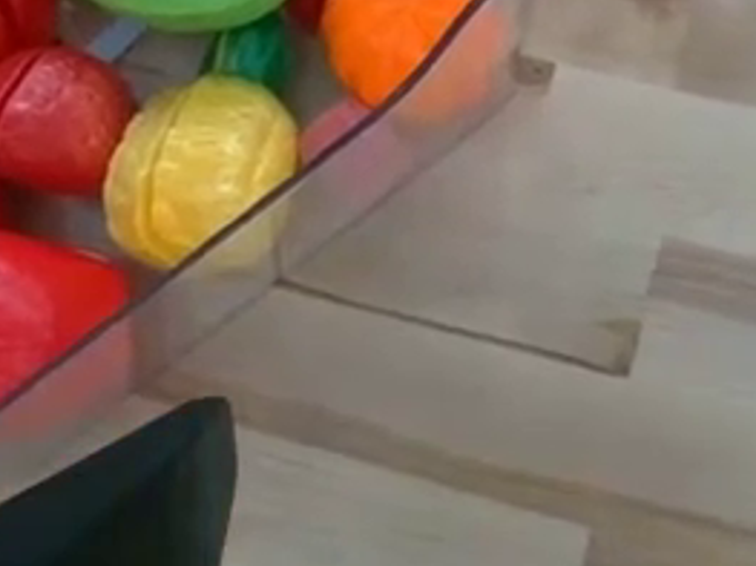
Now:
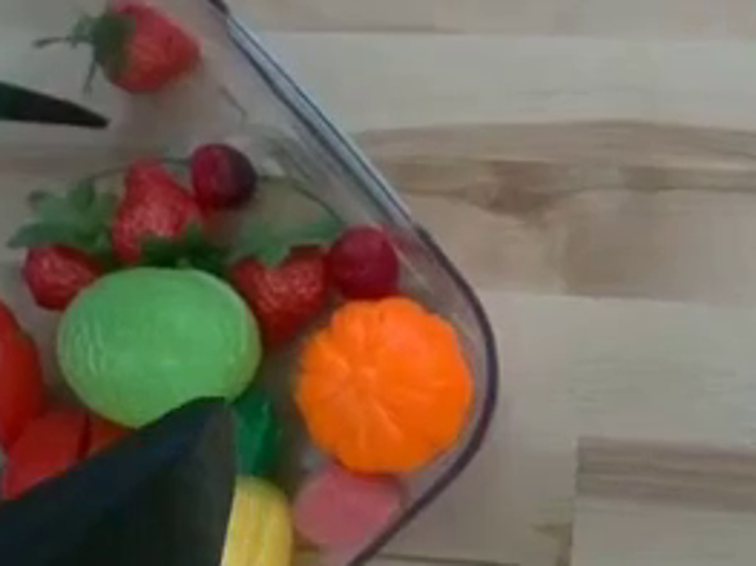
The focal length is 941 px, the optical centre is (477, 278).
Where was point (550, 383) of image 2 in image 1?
[642, 177]
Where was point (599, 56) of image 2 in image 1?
out of view
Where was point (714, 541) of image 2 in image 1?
out of view
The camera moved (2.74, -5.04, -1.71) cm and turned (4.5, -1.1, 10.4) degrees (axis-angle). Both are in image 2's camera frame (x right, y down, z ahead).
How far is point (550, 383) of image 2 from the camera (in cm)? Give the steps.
In image 1: (642, 177)
Lens distortion: small
Without the rotation = (642, 177) rotated by (-4.5, 1.1, -10.4) degrees = (645, 221)
Disparity in y = 221 − 383 = -162 px
Pixels from centre = 221 − 278 = -57 px
Depth = (focal length × move down − pixels from centre × move ahead) ÷ disparity = (941 × (-5.04) − (-57) × (-1.71)) ÷ (-162) = (-4742.64 − 97.47) ÷ (-162) = -4840.11 ÷ (-162) = 29.9 cm
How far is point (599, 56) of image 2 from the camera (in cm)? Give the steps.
In image 1: out of view, so can't triangulate
Depth ≈ 31.5 cm
